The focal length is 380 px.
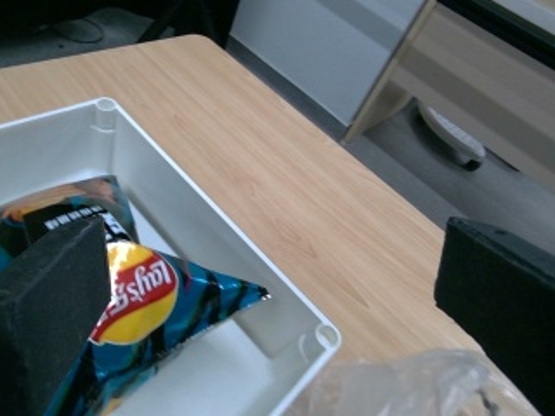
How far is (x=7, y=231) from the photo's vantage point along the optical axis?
21.5 cm

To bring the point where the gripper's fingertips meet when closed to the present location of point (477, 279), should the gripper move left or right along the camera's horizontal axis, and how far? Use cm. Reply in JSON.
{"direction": "right", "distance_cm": 4.5}

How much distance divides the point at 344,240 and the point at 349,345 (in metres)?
0.124

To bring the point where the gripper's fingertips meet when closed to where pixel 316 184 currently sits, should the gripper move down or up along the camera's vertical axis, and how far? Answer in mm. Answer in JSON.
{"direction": "up", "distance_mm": 36}

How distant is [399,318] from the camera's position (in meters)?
0.404

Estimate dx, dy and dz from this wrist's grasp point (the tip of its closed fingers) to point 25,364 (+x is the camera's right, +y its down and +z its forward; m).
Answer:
(-0.038, 0.019, -0.056)

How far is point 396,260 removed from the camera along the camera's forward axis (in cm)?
45.4

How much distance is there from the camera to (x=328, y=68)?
5.119 feet

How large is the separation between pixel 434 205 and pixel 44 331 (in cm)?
171.5

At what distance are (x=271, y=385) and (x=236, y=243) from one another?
115 mm

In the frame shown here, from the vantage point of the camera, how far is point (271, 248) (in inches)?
15.74

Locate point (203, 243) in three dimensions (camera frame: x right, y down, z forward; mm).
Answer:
(-64, 31, 323)

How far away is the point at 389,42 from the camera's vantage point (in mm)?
1372

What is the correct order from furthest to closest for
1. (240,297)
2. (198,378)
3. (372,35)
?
(372,35) > (198,378) > (240,297)

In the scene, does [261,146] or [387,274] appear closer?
[387,274]

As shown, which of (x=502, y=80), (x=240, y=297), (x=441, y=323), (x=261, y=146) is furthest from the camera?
(x=502, y=80)

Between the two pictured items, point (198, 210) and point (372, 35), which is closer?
point (198, 210)

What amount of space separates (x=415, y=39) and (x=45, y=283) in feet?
4.956

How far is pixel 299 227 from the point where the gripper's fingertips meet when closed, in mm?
320

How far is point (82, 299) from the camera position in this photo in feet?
0.252

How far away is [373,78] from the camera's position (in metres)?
1.470

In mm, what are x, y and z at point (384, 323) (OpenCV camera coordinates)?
(107, 117, 393)

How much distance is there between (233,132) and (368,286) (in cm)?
25.4

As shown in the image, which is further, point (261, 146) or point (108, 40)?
point (108, 40)

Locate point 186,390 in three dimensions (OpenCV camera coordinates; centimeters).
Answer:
(-7.0, 14.1, 28.3)

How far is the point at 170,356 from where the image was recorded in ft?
0.755

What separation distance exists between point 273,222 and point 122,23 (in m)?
1.666
